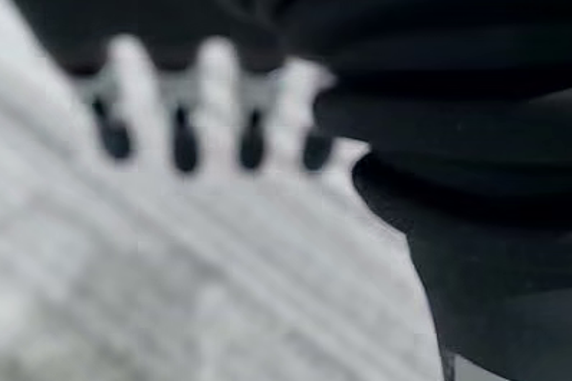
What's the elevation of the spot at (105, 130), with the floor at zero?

5.4 inches

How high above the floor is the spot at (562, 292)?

9.2 inches

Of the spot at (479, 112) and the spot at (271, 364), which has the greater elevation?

the spot at (479, 112)

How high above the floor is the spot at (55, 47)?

7.4 inches

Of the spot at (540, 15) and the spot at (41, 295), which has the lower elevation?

the spot at (41, 295)

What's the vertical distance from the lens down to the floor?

10.9 inches

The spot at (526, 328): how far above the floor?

8.9 inches

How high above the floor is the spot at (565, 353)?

8.9 inches

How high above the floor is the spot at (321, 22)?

9.4 inches

